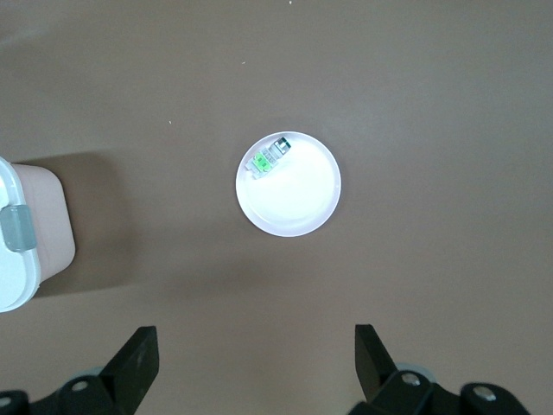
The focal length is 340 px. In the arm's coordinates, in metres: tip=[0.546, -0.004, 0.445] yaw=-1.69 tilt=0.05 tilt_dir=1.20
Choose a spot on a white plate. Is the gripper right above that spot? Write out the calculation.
White plate: at (289, 202)
Spot straight below the gripper: (282, 216)
Error right in the image ≈ 0.011 m
Error up in the image ≈ 0.025 m
Image right, in the arm's axes = (cos(yaw), sin(yaw)) = (cos(-1.69), sin(-1.69)) = (-0.119, -0.993)
Image up, in the arm's axes = (-sin(yaw), cos(yaw)) = (0.993, -0.119)
Move = error right × image right + error up × image up = 0.011 × (-0.119, -0.993) + 0.025 × (0.993, -0.119) = (0.024, -0.014) m
Target = tip + move = (0.546, -0.004) + (0.024, -0.014) = (0.570, -0.018) m
Distance to move = √(0.024² + (-0.014)²) = 0.028 m
Lined up (within 0.02 m)? 0.028 ≥ 0.02, so no
